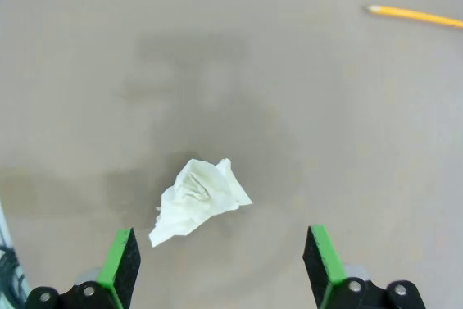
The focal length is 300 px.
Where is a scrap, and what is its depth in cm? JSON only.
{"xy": [200, 197], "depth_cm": 21.6}
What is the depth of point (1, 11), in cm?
18.1
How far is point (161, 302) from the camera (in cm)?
24.7
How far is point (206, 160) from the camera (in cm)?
22.8
